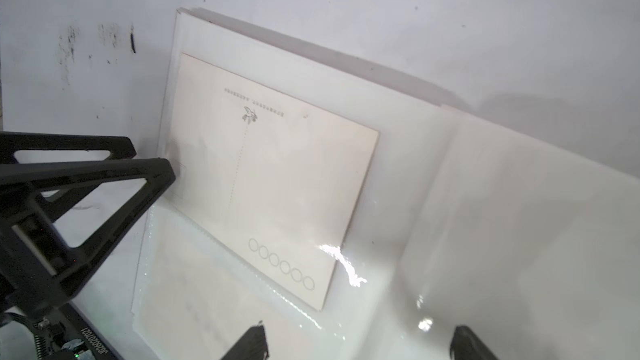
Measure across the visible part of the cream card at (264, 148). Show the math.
Actual size ≈ 9.6 cm
Edge pixels: (225, 246), (286, 94)
Size in the image = sqrt((286 - 225)^2 + (246 - 94)^2) = 164 px
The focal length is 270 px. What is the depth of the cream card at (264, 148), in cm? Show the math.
Distance from the camera = focal length * actual size / size in the image = 270 * 9.6 / 164 = 15.8 cm
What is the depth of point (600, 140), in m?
0.10
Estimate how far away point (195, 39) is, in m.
0.17
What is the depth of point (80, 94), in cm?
24.8
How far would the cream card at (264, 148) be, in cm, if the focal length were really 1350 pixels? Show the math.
Distance from the camera = focal length * actual size / size in the image = 1350 * 9.6 / 164 = 79.0 cm
